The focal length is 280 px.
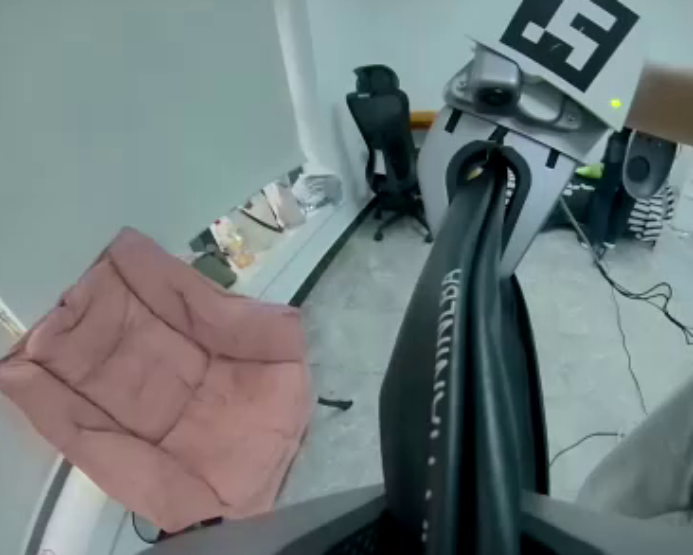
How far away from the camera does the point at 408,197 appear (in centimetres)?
216.7

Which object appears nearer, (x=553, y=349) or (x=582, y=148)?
(x=582, y=148)

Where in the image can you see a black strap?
(464, 393)

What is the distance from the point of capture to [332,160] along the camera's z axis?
2.075 m

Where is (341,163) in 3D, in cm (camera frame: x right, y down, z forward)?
(-5.7, -84.9, 218.7)

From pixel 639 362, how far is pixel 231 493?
174.8 cm

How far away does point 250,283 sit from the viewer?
1416 millimetres

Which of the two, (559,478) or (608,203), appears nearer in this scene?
(559,478)

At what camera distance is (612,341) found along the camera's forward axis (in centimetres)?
102.9

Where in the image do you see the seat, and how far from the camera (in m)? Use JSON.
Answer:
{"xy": [171, 381], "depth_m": 0.868}

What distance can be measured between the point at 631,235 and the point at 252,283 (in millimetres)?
2598

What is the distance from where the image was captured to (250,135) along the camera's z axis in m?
1.619

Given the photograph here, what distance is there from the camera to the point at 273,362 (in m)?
0.835

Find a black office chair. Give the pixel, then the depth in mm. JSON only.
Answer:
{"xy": [383, 146], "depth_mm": 1860}

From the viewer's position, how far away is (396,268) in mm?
1921

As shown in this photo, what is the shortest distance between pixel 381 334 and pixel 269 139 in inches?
52.30

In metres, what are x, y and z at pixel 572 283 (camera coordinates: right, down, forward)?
(1.382, -0.027, 1.428)

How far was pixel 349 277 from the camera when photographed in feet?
6.414

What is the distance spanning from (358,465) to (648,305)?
1.884 meters

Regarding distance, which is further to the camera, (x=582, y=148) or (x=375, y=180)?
(x=375, y=180)
